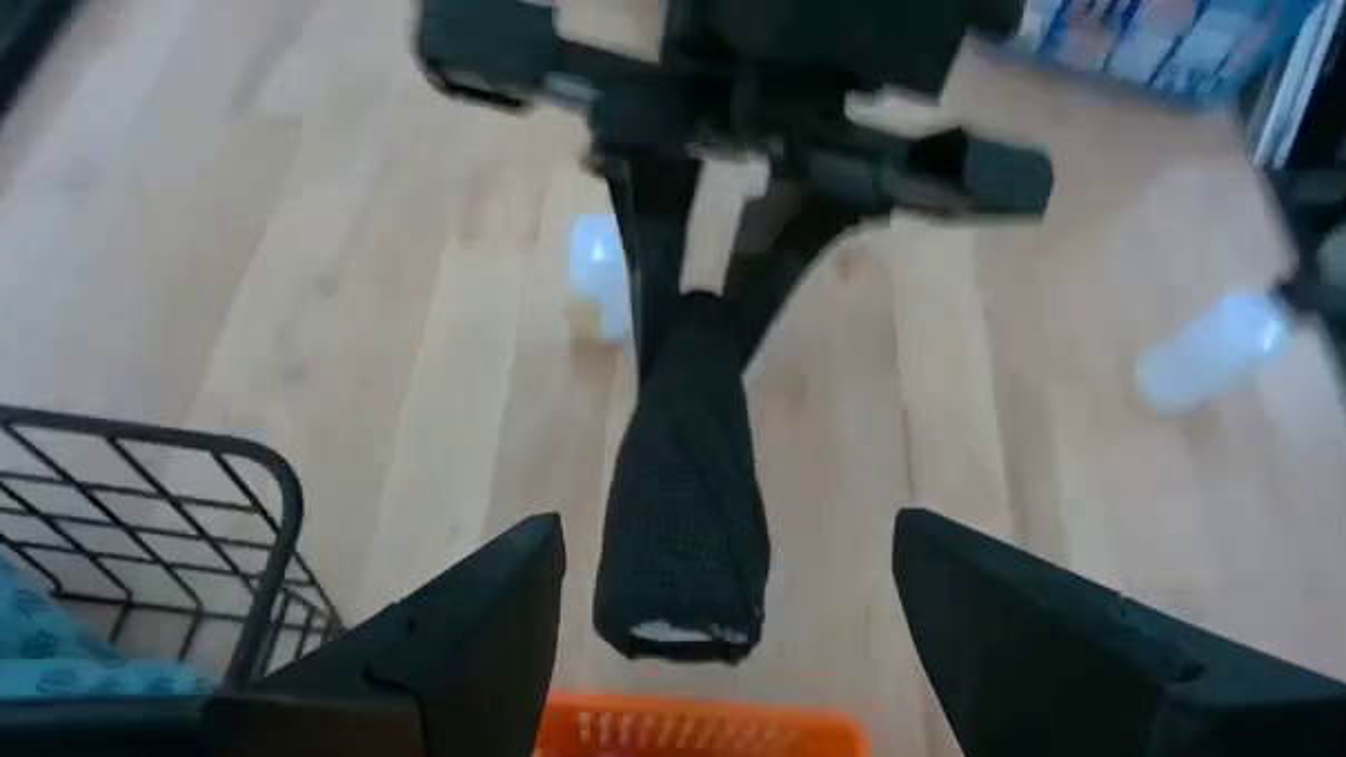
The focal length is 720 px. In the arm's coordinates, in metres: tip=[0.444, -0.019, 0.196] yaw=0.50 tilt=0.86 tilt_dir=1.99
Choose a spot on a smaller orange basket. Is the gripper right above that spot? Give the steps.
Smaller orange basket: pixel (788, 755)
Going straight down, the gripper lands at: (709, 578)
Error right in the image ≈ 0.048 m
Error up in the image ≈ -0.021 m
Image right, in the arm's axes = (cos(yaw), sin(yaw)) = (cos(0.50), sin(0.50)) = (0.878, 0.479)
Image up, in the arm's axes = (-sin(yaw), cos(yaw)) = (-0.479, 0.878)
Move = error right × image right + error up × image up = 0.048 × (0.878, 0.479) + (-0.021) × (-0.479, 0.878) = (0.052, 0.005) m
New position = tip + move = (0.444, -0.019) + (0.052, 0.005) = (0.496, -0.014) m
Length of the move = √(0.052² + 0.005²) = 0.052 m
Lined up (within 0.02 m)? 0.052 ≥ 0.02, so no
